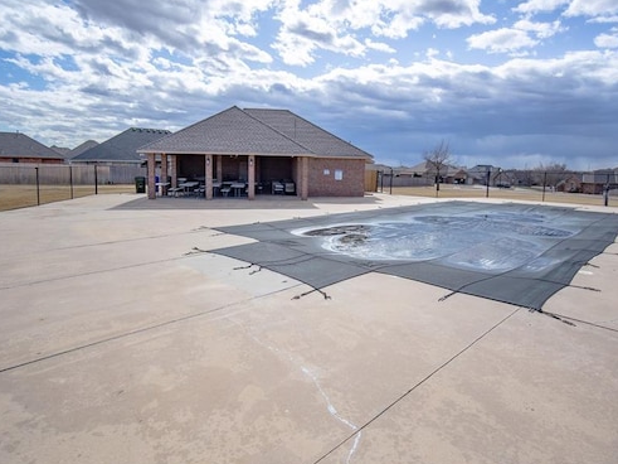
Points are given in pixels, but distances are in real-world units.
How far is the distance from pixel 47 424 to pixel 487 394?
339cm

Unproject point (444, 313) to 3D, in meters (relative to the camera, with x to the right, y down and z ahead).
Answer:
(1.76, 1.05, 5.04)

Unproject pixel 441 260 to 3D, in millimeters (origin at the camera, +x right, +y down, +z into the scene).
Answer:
(2694, 573, 7929)

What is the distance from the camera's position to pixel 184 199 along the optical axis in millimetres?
21308

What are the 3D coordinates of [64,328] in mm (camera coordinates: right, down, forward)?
(-2770, 1090, 4453)

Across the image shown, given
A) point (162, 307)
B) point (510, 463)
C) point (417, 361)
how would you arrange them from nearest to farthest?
1. point (510, 463)
2. point (417, 361)
3. point (162, 307)

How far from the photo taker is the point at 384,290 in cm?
592

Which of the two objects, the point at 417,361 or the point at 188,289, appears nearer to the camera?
the point at 417,361

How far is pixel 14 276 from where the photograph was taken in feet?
21.2

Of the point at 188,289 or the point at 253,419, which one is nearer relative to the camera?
the point at 253,419

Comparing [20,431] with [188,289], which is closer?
[20,431]

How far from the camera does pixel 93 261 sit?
295 inches

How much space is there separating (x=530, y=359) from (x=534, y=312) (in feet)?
4.98

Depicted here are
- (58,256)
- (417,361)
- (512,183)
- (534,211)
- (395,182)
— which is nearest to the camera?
(417,361)

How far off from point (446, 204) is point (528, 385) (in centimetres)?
1931

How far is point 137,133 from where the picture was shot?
50428 millimetres

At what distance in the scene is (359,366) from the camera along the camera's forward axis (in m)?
3.67

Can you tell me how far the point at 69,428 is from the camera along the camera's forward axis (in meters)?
2.77

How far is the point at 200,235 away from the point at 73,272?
12.9 ft

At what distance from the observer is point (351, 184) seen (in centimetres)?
2549

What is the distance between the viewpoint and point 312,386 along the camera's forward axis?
331 cm

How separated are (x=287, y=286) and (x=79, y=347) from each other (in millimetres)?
2873

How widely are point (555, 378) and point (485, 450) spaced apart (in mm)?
1404
